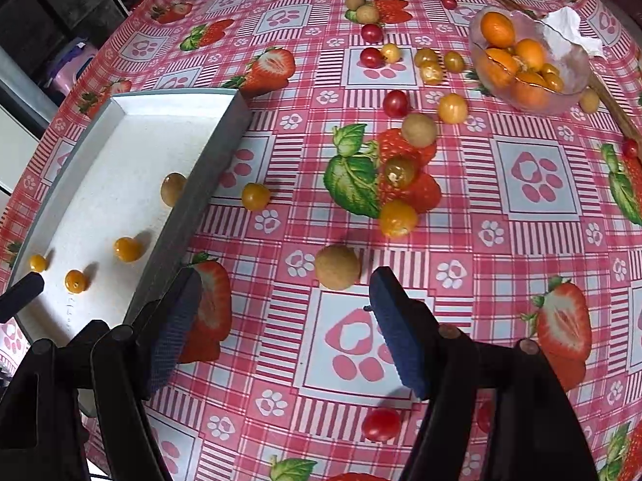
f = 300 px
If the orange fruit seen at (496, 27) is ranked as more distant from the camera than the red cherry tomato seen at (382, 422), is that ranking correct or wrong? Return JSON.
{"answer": "correct"}

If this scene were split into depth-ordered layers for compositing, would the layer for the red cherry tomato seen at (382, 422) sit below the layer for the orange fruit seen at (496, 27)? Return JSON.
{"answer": "no"}

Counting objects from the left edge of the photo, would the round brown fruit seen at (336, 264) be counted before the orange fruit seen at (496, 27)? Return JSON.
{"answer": "yes"}

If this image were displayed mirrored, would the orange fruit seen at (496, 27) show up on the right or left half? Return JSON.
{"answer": "left"}

